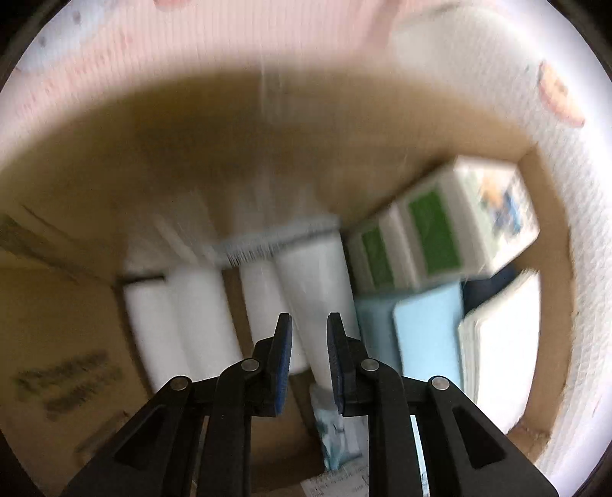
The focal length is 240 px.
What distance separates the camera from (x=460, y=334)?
0.434ft

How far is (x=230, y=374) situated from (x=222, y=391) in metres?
0.010

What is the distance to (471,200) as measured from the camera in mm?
108

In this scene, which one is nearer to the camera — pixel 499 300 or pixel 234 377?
pixel 234 377

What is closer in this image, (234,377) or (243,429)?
(243,429)

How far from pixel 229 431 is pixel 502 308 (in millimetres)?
166

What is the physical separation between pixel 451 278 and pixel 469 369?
0.240ft

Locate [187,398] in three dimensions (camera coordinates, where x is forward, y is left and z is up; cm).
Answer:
(5.7, 3.7, -4.5)

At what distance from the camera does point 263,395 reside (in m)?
0.067

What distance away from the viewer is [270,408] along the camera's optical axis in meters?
0.065

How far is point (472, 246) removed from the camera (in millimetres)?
110

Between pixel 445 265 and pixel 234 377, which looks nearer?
pixel 234 377

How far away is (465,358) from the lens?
12.8cm

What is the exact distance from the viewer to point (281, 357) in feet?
0.267

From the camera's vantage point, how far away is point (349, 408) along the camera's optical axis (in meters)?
0.065

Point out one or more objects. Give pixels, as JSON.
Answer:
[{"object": "white notebook", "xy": [504, 337]}, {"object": "cardboard box", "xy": [114, 161]}]

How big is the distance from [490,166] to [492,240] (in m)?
0.063

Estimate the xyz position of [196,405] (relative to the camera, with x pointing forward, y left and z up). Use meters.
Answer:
(0.060, 0.036, -0.050)
